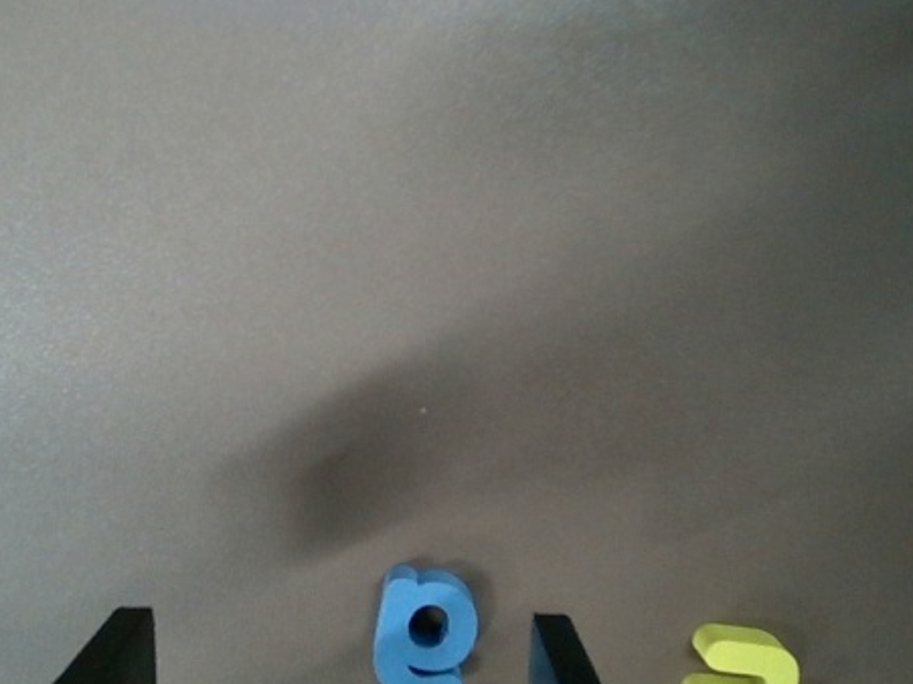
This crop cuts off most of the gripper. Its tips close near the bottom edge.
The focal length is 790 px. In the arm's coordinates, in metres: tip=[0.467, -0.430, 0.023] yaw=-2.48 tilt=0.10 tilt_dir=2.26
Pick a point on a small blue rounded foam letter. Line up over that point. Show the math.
Small blue rounded foam letter: pixel (428, 630)
Where the gripper would land: (348, 594)
Gap right in the picture ≈ 0.020 m
Gap up in the picture ≈ -0.009 m
Picture right, in the arm's axes = (cos(yaw), sin(yaw)) = (cos(-2.48), sin(-2.48)) = (-0.789, -0.614)
Picture up, in the arm's axes = (-sin(yaw), cos(yaw)) = (0.614, -0.789)
Move = gap right * picture right + gap up * picture up = 0.020 * (-0.789, -0.614) + (-0.009) * (0.614, -0.789) = (-0.021, -0.005) m
Target = tip + move = (0.467, -0.430) + (-0.021, -0.005) = (0.446, -0.435) m
Length of the move = sqrt((-0.021)^2 + (-0.005)^2) = 0.022 m
Lined up before the move (within 0.02 m)? 0.022 >= 0.02, so no
